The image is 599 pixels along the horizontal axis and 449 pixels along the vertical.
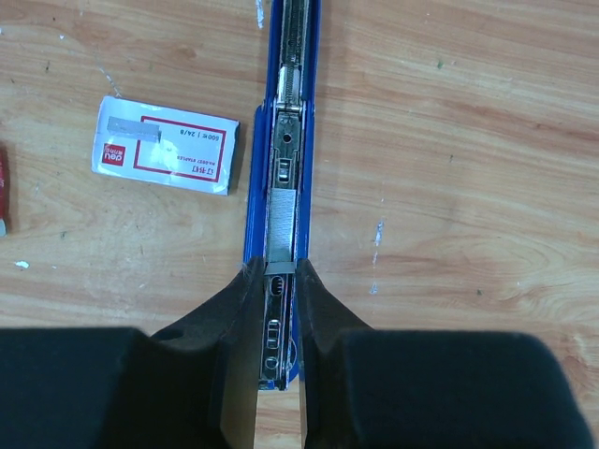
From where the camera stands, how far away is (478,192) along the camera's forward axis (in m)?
0.21

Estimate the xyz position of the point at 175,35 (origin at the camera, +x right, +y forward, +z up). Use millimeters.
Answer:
(-65, 194, 101)

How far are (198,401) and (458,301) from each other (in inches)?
7.71

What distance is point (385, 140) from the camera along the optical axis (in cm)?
20.8

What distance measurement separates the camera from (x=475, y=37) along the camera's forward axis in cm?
21.2

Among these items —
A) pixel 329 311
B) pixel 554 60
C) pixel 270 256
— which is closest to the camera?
pixel 329 311

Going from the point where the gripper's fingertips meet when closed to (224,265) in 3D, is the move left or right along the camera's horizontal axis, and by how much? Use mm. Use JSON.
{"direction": "left", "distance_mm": 33}

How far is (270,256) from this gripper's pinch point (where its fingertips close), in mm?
25

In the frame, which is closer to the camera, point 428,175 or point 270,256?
point 270,256

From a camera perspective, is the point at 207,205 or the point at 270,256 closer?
the point at 270,256

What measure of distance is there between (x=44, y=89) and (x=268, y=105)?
119mm

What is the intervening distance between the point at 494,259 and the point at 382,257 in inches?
2.75

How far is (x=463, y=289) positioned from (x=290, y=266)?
0.370 ft

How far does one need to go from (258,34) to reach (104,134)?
9.7 centimetres

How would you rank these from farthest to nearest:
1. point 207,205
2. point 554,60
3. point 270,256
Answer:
point 554,60
point 207,205
point 270,256

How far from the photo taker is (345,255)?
0.21 m

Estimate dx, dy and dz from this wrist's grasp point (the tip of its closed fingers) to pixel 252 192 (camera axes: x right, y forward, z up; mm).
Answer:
(-17, 42, 35)

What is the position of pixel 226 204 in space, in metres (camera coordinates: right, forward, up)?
(-0.039, 0.199, 0.010)

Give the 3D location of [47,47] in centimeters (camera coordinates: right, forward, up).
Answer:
(-13.0, 18.7, 9.1)

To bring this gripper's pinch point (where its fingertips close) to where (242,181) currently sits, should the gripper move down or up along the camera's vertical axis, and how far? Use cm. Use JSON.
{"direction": "up", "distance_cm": 4.2}

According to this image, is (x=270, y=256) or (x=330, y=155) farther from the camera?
(x=330, y=155)

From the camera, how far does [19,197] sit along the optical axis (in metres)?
0.19

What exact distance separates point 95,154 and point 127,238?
0.149 feet

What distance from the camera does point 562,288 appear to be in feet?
0.73

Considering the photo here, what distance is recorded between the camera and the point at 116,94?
191 millimetres

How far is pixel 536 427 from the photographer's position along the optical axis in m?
0.03

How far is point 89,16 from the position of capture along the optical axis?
0.19m
